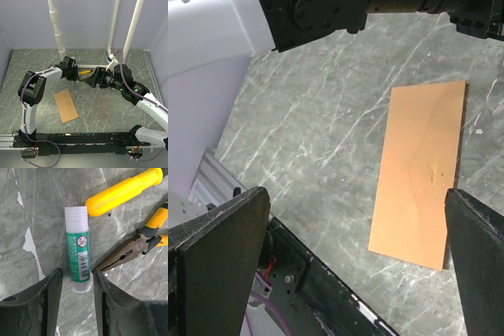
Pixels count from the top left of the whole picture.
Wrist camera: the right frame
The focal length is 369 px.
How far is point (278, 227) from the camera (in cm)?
59.1
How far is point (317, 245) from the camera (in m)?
0.54
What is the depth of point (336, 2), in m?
0.26
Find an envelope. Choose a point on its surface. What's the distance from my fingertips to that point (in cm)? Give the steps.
Where the fingertips would meet: pixel (357, 195), depth ≈ 14.9 cm
Envelope: pixel (420, 172), depth ≈ 45.0 cm
Ahead = object depth − fingertip depth = 45.0 − 14.9 = 30.1 cm
Right of the fingertips ≈ 6.5 cm
Down from the fingertips ≈ 1.0 cm
Distance = √(ahead² + right² + down²) = √(30.1² + 6.5² + 1.0²) = 30.8 cm
